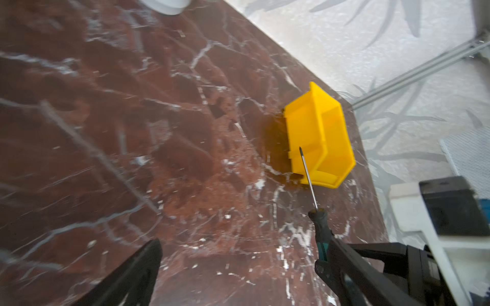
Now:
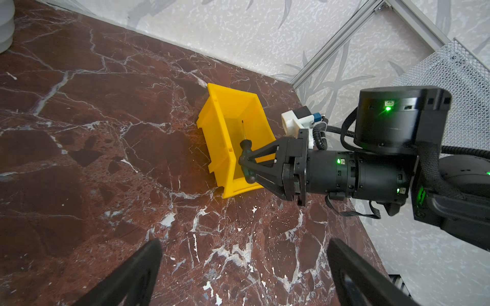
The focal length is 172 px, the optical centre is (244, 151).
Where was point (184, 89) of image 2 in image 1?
[277, 80]
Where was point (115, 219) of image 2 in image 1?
[230, 167]
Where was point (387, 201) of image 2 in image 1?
moved
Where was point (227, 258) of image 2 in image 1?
[293, 234]
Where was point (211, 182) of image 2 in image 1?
[288, 167]
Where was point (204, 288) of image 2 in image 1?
[277, 250]
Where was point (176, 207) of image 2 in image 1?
[265, 176]
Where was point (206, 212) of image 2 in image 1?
[283, 189]
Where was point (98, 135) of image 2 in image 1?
[224, 97]
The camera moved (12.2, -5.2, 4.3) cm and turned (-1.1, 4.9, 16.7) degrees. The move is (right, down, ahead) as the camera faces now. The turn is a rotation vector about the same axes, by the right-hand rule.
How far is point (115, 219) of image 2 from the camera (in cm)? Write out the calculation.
Match in image 1: (230, 167)
Lens distortion: small
Without the rotation = (230, 167) rotated by (1.1, -4.9, -16.7) degrees = (220, 169)
Parallax in x = 220 − 115 = 105 px
Pixels from centre = 220 − 244 = -24 px
Depth = (focal length × move right − pixels from centre × move ahead) / parallax = (172 × 12.2 − (-24) × 4.3) / 105 = (2098.4 − (-103.2)) / 105 = 2201.6 / 105 = 21.0 cm
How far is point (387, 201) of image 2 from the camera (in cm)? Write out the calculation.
Match in image 1: it moved, so can't triangulate
Depth ≈ 20.0 cm
